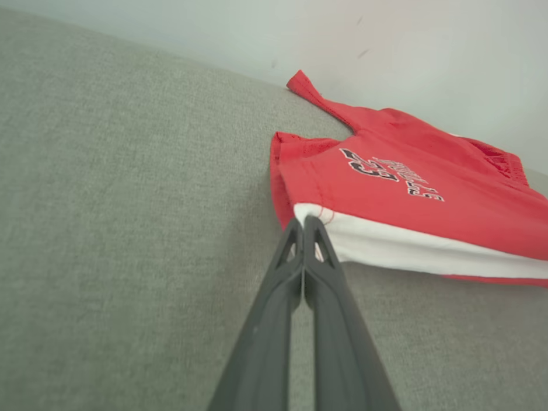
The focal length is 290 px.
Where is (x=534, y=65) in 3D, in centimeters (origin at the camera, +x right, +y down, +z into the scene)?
(44.0, -23.7, 42.8)

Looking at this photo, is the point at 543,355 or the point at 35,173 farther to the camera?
the point at 543,355

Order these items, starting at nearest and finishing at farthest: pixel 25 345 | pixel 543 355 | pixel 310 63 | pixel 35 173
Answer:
pixel 25 345
pixel 35 173
pixel 543 355
pixel 310 63

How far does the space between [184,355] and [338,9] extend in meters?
0.404

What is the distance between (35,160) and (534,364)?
0.320 metres

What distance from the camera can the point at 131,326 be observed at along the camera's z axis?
11.7cm

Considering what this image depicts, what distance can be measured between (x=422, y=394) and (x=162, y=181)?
0.569ft

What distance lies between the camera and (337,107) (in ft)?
0.898

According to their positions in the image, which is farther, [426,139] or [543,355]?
[426,139]

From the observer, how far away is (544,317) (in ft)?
0.678

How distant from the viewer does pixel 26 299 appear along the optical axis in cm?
11.1

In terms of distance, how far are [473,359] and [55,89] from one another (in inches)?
11.44

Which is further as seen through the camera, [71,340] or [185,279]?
[185,279]

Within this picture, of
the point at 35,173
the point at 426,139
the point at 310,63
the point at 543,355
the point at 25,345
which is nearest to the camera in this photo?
the point at 25,345

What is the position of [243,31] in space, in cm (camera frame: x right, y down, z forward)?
(-4.1, -22.6, 36.7)

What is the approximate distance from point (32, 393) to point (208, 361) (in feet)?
0.190

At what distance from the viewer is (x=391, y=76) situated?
0.436 m

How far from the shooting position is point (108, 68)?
191 millimetres

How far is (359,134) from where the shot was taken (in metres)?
0.251

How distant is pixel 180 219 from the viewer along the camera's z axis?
5.79 inches

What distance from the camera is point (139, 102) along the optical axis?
18.2cm

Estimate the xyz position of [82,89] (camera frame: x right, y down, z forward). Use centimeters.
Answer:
(-11.3, -6.8, 17.3)

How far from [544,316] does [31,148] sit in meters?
0.358
